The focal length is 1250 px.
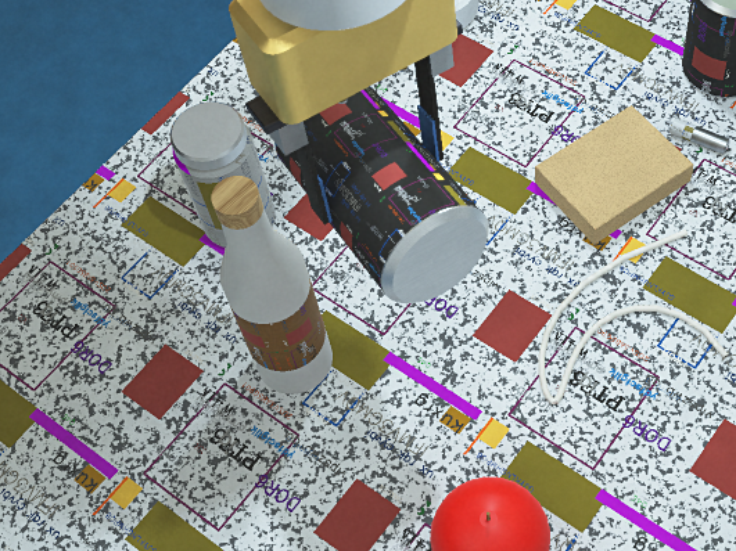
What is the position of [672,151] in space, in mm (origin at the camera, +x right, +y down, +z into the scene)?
(253, -103, 1024)

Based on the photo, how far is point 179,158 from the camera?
0.960m

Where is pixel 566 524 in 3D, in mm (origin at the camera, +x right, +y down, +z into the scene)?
(143, 180, 900)

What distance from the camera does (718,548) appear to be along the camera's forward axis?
0.877m

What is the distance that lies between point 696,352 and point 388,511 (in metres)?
0.267

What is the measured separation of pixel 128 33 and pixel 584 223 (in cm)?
149.6

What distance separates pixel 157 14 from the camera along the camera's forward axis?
2.331 meters

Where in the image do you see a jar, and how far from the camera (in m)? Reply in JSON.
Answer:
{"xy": [214, 158], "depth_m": 0.946}

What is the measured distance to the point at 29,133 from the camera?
2.218 m

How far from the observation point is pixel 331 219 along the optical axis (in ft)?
2.178

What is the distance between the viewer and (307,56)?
21.60 inches

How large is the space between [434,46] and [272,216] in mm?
477

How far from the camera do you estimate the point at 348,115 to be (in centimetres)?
66.5

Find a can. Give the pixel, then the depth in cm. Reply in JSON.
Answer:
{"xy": [732, 22], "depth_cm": 99.2}

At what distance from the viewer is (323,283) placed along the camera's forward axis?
102.7 cm
